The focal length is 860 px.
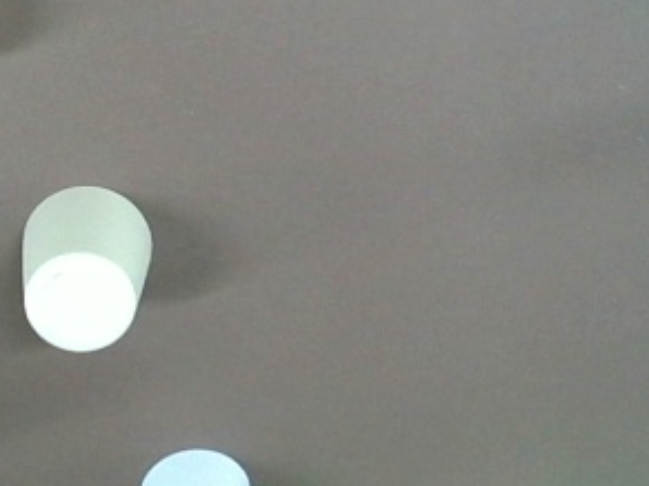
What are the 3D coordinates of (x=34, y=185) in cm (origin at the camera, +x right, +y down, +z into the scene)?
(-16.9, -3.4, 48.3)

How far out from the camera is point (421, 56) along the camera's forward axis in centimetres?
50.7

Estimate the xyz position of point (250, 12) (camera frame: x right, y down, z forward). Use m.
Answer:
(-0.042, -0.128, 0.475)

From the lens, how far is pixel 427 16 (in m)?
0.50

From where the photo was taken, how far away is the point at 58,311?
0.42 metres

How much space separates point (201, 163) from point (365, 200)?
0.342 feet

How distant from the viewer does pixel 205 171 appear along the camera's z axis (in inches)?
19.83

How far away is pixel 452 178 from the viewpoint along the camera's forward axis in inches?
21.34

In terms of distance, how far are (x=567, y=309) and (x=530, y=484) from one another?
0.14 metres

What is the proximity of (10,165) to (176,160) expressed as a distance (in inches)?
3.79

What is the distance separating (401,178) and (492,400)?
18.1 centimetres

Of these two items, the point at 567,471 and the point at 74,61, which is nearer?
the point at 74,61

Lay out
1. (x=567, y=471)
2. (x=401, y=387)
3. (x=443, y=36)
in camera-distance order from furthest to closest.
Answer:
1. (x=567, y=471)
2. (x=401, y=387)
3. (x=443, y=36)

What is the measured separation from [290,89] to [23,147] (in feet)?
0.51

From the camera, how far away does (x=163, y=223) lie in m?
0.51

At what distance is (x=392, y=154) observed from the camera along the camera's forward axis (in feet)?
1.73

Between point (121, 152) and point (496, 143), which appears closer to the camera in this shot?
point (121, 152)

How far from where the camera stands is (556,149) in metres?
0.55

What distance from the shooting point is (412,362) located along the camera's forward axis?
58.7cm

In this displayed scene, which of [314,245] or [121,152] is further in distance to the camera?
[314,245]

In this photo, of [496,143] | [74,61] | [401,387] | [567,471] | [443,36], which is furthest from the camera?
[567,471]

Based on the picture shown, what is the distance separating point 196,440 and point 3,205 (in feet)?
0.68

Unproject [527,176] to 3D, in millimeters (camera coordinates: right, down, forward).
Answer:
(123, -41, 553)
